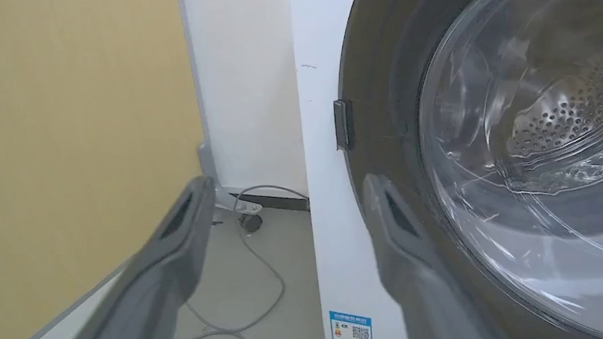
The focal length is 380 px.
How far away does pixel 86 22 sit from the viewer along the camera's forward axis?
0.788 metres

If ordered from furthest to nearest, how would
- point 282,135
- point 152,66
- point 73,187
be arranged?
point 282,135, point 152,66, point 73,187

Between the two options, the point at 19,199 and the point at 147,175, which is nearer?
the point at 19,199

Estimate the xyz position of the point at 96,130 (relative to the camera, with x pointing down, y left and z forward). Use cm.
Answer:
(-8.7, 46.3, 84.1)

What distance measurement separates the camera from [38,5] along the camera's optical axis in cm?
69.3

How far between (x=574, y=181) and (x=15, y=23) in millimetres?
919

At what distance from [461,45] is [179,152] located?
879 millimetres

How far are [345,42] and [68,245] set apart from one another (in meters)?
0.741

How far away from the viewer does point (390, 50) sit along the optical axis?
40.1cm

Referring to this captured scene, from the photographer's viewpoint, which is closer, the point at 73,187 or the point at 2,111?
the point at 2,111

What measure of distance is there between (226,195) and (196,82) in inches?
14.70

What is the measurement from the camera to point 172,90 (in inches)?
41.58

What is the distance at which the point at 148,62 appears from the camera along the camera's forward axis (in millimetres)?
965

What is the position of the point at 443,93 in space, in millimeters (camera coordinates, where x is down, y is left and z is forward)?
(-89, -167, 444)

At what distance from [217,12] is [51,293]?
81.0cm

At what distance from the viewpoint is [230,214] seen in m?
1.292

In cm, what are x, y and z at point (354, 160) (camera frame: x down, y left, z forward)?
(-1.1, -6.4, 46.0)

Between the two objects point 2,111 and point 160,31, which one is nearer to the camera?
point 2,111

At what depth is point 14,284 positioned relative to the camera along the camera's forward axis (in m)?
0.702

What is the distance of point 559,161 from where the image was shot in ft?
1.473

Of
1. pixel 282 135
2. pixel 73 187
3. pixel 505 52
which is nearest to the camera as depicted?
pixel 505 52

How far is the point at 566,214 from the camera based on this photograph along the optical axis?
46.0 centimetres

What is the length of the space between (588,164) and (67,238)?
92.7 cm
